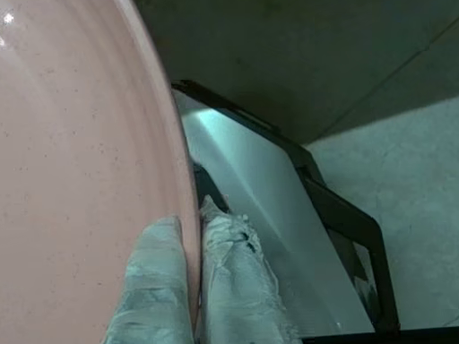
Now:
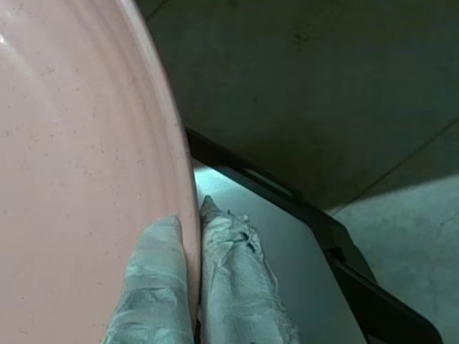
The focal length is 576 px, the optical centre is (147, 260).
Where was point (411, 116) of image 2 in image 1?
[360, 70]
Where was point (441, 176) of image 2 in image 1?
[383, 116]
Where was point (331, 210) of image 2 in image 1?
[301, 145]
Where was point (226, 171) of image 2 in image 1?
[222, 111]
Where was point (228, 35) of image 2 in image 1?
[213, 5]
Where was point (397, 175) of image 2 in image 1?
[350, 117]
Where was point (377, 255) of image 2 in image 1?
[336, 182]
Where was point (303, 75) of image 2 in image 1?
[275, 38]
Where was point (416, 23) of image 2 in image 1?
out of view
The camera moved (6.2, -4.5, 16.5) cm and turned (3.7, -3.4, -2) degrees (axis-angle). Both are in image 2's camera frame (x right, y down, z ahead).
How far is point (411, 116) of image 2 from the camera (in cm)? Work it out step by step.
Match in image 1: (360, 70)
Lens distortion: small
Without the rotation = (360, 70) rotated by (-3.7, 3.4, 2) degrees = (401, 115)
Disparity in x = 401 − 411 = -10 px
Pixels from centre = 401 − 147 = 254 px
Depth = (focal length × move right − pixels from centre × move ahead) ÷ disparity = (576 × 6.2 − 254 × 16.5) ÷ (-10) = (3571.2 − 4191) ÷ (-10) = -619.8 ÷ (-10) = 62.0 cm
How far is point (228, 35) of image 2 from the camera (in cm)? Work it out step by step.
Match in image 1: (213, 5)
Lens distortion: small
Without the rotation = (213, 5) rotated by (-3.7, 3.4, 2) degrees = (254, 49)
Disparity in x = 254 − 228 = 26 px
Pixels from centre = 254 − 147 = 107 px
Depth = (focal length × move right − pixels from centre × move ahead) ÷ disparity = (576 × 6.2 − 107 × 16.5) ÷ 26 = (3571.2 − 1765.5) ÷ 26 = 1805.7 ÷ 26 = 69.5 cm
